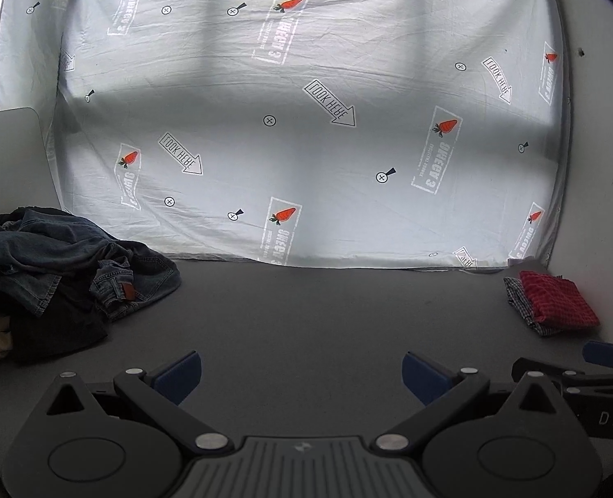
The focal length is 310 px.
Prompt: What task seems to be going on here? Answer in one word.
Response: Folding

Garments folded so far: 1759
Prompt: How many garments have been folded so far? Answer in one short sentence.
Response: So far, 1759 garments have been folded.

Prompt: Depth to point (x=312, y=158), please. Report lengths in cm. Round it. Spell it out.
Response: seventy-four centimetres

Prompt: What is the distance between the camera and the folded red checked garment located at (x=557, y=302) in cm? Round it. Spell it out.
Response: sixty-one centimetres

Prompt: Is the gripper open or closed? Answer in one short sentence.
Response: The gripper is open.

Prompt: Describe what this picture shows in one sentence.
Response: An open gripper with blue pads faces a dark grey surface with a pile of dark and denim clothes on the left, folded checked fabric on the right, and a pale sheet printed with carrots and arrows hanging behind.

